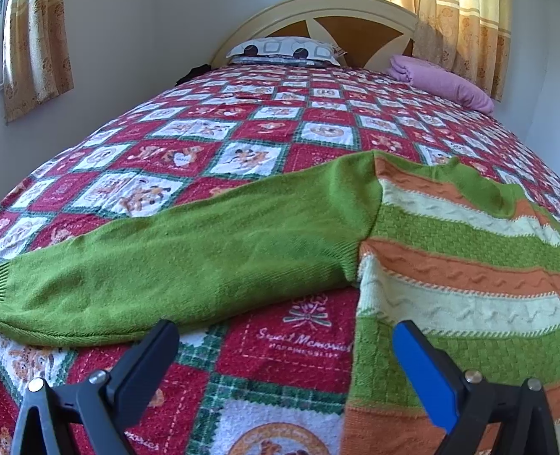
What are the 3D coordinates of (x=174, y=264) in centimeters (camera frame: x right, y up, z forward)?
(-7.2, -2.4, 16.3)

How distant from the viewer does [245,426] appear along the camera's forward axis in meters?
0.097

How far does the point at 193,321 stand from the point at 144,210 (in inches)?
5.54

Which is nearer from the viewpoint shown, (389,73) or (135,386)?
(135,386)

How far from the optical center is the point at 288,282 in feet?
0.501

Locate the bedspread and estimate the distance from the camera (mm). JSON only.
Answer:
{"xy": [283, 129], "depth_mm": 370}

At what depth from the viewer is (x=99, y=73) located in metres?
0.991

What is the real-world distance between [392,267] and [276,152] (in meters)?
0.209

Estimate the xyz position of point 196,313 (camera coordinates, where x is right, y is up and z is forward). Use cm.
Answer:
(-4.8, -4.9, 13.6)

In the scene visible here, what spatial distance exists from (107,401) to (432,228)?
10.09 inches

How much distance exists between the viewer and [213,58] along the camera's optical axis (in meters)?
1.470

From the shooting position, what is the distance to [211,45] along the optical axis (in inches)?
55.52

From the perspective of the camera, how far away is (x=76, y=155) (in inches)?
13.77

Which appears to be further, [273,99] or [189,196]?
[273,99]

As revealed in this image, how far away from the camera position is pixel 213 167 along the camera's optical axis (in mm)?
288

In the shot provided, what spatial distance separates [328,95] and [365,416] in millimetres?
700

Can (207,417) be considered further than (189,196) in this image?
No

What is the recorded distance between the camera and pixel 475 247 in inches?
7.62

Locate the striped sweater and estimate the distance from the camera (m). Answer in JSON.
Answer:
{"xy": [480, 281], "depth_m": 0.162}
